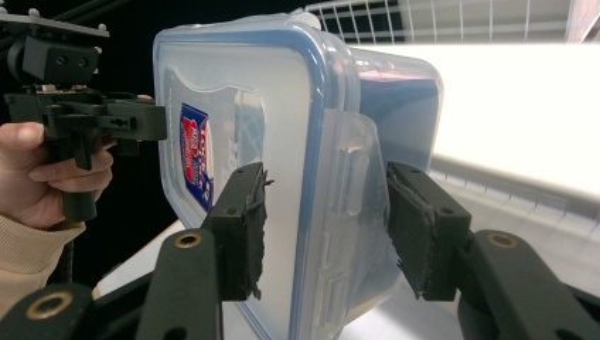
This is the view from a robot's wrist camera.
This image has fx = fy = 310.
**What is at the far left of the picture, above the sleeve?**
It is a person's hand holding a black device by its handle.

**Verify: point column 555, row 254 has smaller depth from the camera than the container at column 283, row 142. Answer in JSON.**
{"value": false}

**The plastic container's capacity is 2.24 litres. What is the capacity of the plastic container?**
The plastic container's capacity is 2.24 litres.

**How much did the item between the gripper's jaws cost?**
The photo doesn't show a price, so I can't tell what it cost.

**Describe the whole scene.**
A clear plastic container with a lid and a red and blue label is between two black gripper jaws. On the left, a hand in a beige sleeve holds a black device against a dark background. On the right there are a bright white surface and white wire racks.

